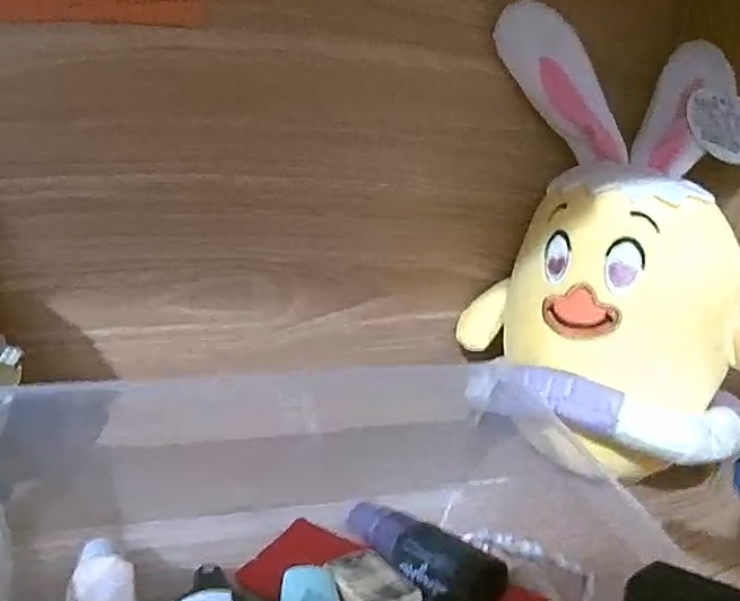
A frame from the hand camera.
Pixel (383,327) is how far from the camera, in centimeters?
44.7 cm
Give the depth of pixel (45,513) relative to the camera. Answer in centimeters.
26.8 cm
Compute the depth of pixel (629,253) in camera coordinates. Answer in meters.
0.352 m
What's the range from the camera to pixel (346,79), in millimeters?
368 mm
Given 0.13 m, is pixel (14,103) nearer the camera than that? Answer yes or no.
no
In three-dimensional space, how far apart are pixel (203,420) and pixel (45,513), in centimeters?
8.3 cm
